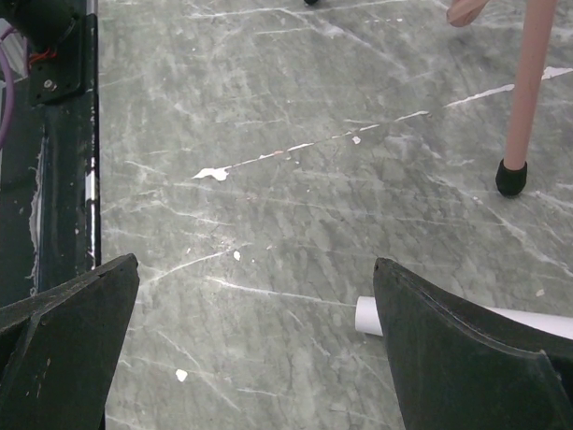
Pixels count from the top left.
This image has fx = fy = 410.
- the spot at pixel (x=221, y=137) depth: 38.7 cm
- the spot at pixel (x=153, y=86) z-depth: 42.6 cm
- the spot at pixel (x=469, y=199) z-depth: 31.7 cm
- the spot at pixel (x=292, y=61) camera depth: 39.5 cm
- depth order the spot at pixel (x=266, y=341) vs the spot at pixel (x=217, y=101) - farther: the spot at pixel (x=217, y=101)
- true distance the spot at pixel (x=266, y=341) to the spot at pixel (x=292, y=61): 26.2 cm
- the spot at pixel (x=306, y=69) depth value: 38.8 cm
